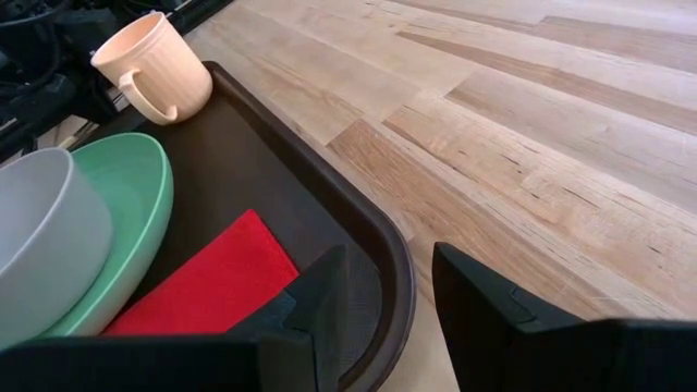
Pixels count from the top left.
Q: A stop to keep the pale yellow handle from being shoved away by the gripper should go on which side of the pale yellow handle, left or right, in the camera's view? Return JSON.
A: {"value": "left"}
Q: Would someone who claims the cup lies left of the image centre be mistaken? Return JSON.
A: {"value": "no"}
